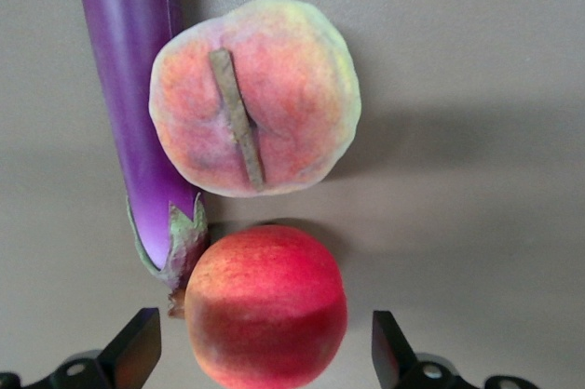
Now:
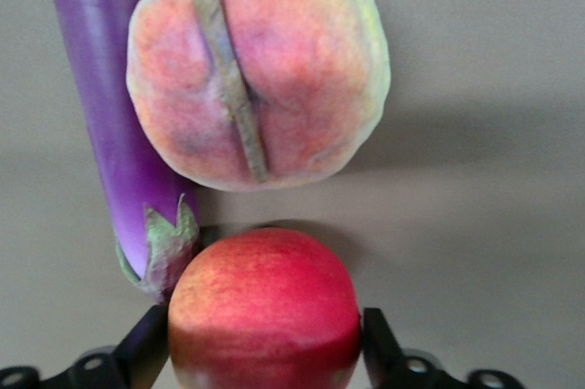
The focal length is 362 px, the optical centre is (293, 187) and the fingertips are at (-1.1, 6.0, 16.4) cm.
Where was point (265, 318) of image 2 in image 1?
[269, 298]
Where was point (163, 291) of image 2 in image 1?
[180, 277]
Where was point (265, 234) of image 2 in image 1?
[266, 231]
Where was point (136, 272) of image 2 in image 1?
[154, 263]
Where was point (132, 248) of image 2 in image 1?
[152, 242]
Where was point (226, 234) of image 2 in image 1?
[231, 230]
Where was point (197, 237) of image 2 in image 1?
[207, 231]
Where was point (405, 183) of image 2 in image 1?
[383, 186]
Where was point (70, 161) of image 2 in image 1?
[94, 165]
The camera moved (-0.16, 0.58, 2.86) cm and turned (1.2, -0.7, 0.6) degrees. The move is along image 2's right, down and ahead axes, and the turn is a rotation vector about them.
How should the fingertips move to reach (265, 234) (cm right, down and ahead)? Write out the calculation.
Same point in image 1: (266, 231)
Lens distortion: small
With the camera's turn undone = (266, 231) rotated by (-1.2, 0.7, -0.6) degrees = (271, 239)
Disparity in x = 271 − 265 = 6 px, too small to triangulate
Estimated depth ≈ 14.7 cm
Right of the camera = (x − centre x) × depth / focal length = (265 − 293) × 14.7 / 362 = -1.1 cm
Down from the camera = (y − centre y) × depth / focal length = (234 − 187) × 14.7 / 362 = 1.9 cm
Offset = (right, down, depth) − fingertips = (-1.1, 1.9, 14.7) − (-1.1, 6.0, 16.4) = (0.0, -4.1, -1.7) cm
Would closing now pinch that exact spot? no
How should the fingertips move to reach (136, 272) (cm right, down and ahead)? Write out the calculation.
Same point in image 1: (154, 263)
Lens distortion: small
With the camera's turn undone = (154, 263) rotated by (-1.2, 0.7, -0.6) degrees = (159, 272)
Disparity in x = 159 − 136 = 23 px
Pixels from centre = 159 − 293 = -134 px
Depth = (focal length × move right − pixels from centre × move ahead) / disparity = (362 × (-0.16) − (-134) × 2.86) / 23 = (-57.92 − (-383.24)) / 23 = 325.32 / 23 = 14.1 cm
Right of the camera = (x − centre x) × depth / focal length = (136 − 293) × 14.1 / 362 = -6.1 cm
Down from the camera = (y − centre y) × depth / focal length = (272 − 187) × 14.1 / 362 = 3.3 cm
Offset = (right, down, depth) − fingertips = (-6.1, 3.3, 14.1) − (-1.1, 6.0, 16.4) = (-5.0, -2.7, -2.3) cm
Would closing now pinch that exact spot? no
